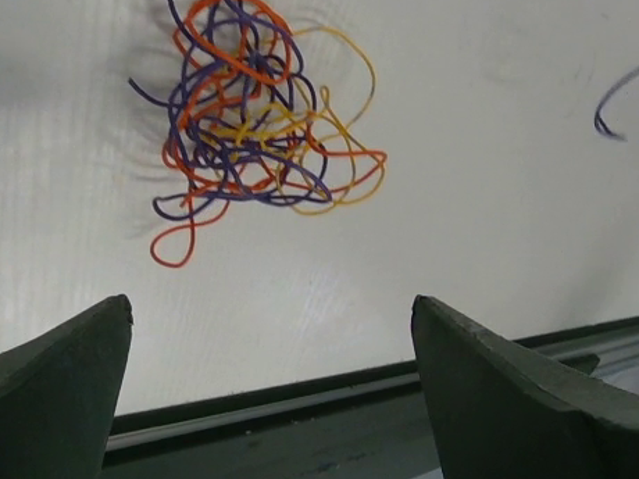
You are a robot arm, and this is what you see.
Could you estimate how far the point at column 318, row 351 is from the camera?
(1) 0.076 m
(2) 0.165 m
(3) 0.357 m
(3) 0.357 m
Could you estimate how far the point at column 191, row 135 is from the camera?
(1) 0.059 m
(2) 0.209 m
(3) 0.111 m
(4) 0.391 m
(2) 0.209 m
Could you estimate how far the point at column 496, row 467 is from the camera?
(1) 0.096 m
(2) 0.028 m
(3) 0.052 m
(1) 0.096 m
